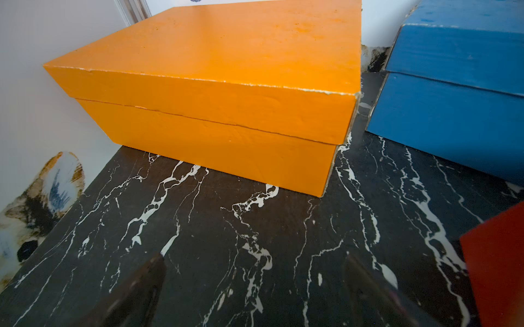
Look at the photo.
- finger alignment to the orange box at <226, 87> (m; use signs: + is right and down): [-0.02, -0.07]
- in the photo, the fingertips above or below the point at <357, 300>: above
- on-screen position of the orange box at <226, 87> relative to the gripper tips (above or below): above
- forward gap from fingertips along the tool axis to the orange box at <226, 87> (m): 0.09
